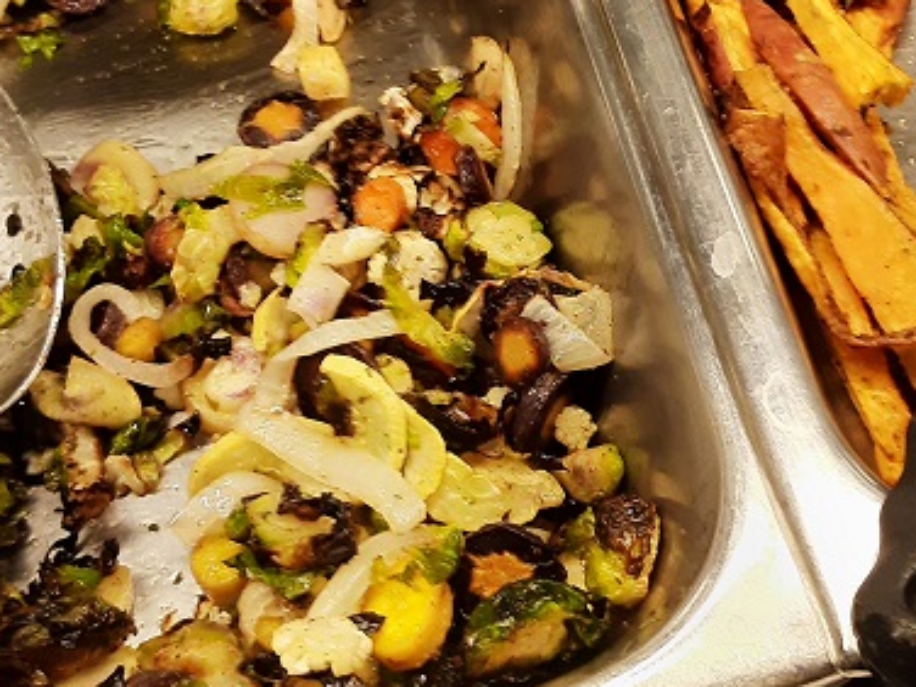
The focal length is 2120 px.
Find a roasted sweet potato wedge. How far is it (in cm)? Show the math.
Location: (849, 344)
Endpoints: (773, 200), (900, 476)
Size in the image = √((900 - 773)² + (476 - 200)²) = 304 px
Physical size ≈ 8.3 cm
Depth = focal length · physical size / size in the image = 2120 · 8.3 / 304 = 57.9 cm
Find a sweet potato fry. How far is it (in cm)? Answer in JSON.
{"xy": [834, 188], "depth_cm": 60.9}
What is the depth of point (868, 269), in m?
0.590
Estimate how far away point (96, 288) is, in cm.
64.0
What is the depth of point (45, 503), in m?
0.613
